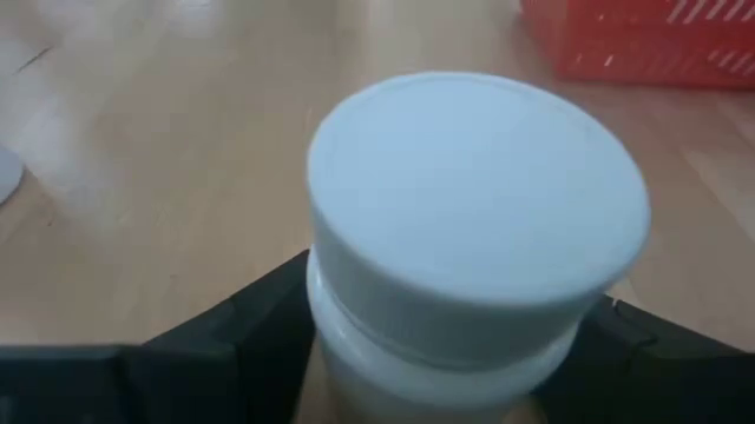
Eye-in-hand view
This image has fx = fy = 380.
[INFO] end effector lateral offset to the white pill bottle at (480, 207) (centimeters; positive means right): 0.4
